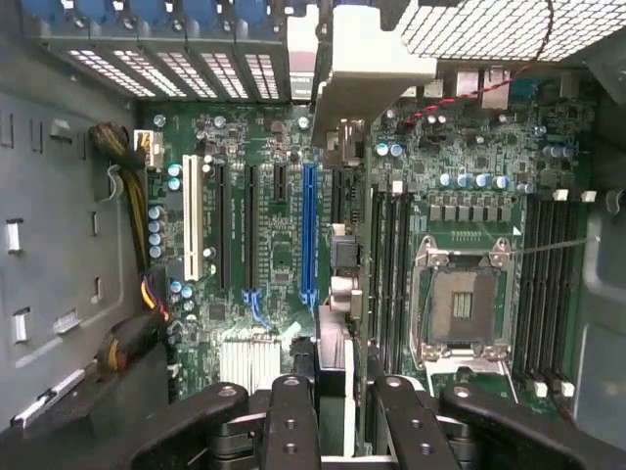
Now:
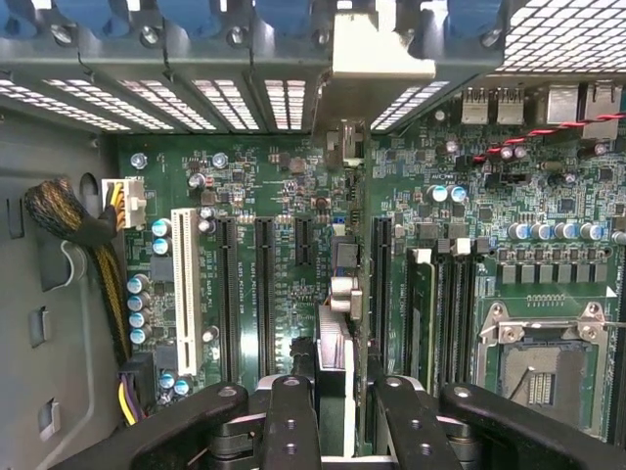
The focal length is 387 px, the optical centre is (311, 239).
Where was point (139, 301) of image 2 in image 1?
[157, 224]
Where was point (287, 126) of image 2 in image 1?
[268, 97]
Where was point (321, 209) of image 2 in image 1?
[294, 160]
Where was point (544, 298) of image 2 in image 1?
[464, 234]
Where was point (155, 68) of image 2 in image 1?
[180, 44]
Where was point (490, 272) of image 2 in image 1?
[423, 212]
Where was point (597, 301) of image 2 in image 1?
[505, 237]
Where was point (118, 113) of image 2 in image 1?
[150, 79]
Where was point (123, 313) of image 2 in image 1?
[145, 232]
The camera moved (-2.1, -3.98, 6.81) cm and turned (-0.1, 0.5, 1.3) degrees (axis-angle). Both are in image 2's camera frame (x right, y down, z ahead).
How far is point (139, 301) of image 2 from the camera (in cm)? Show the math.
In image 1: (157, 224)
Lens distortion: small
With the camera's turn undone = (157, 224) rotated by (0.1, -0.5, -1.3) degrees = (153, 227)
Shift in y = 227 - 301 = -74 px
Pixels from centre = 227 - 239 = -12 px
Depth = (focal length * move down - pixels from centre * move ahead) / shift = (387 * (-3.98) - (-12) * 6.81) / (-74) = (-1540.26 - (-81.72)) / (-74) = -1458.54 / (-74) = 19.7 cm
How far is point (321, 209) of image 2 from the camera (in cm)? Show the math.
In image 1: (294, 160)
Lens distortion: small
With the camera's turn undone = (294, 160) rotated by (0.1, -0.5, -1.3) degrees = (289, 160)
Shift in y = 160 - 209 = -49 px
Pixels from centre = 160 - 239 = -79 px
Depth = (focal length * move down - pixels from centre * move ahead) / shift = (387 * (-3.98) - (-79) * 6.81) / (-49) = (-1540.26 - (-537.99)) / (-49) = -1002.27 / (-49) = 20.5 cm
